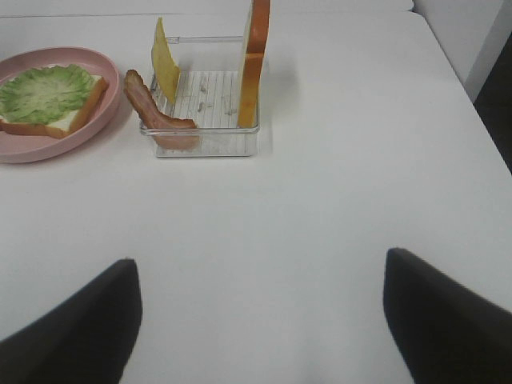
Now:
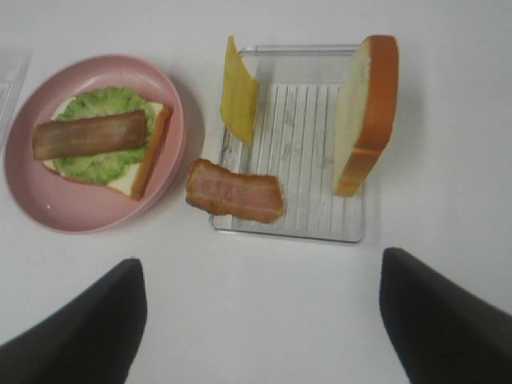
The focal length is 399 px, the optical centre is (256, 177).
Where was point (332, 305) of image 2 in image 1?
[239, 194]
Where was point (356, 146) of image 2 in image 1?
[246, 52]
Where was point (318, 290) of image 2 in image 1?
[228, 186]
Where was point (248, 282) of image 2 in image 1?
[170, 188]
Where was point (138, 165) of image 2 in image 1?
[77, 111]
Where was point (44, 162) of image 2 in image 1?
out of view
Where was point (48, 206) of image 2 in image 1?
out of view
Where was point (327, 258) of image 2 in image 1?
[235, 166]
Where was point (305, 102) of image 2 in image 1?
[215, 80]
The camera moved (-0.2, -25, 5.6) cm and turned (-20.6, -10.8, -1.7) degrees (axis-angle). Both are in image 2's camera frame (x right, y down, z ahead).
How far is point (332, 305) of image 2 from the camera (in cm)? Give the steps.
In image 1: (239, 194)
Lens distortion: small
Corrected for the turn = (239, 194) rotated by (20.6, 10.8, 1.7) degrees = (318, 46)
Shift in y = 46 - 305 = -259 px
Pixels from centre = 46 - 177 = -131 px
Depth = (focal length * move down - pixels from centre * move ahead) / shift = (399 * (-25) - (-131) * 5.6) / (-259) = (-9975 - (-733.6)) / (-259) = -9241.4 / (-259) = 35.7 cm
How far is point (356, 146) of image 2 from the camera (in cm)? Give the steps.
In image 1: (246, 52)
Lens distortion: small
Corrected for the turn = (246, 52) rotated by (20.6, 10.8, 1.7) degrees = (336, -138)
Shift in y = -138 - 146 = -284 px
Pixels from centre = -138 - 177 = -315 px
Depth = (focal length * move down - pixels from centre * move ahead) / shift = (399 * (-25) - (-315) * 5.6) / (-284) = (-9975 - (-1764)) / (-284) = -8211 / (-284) = 28.9 cm
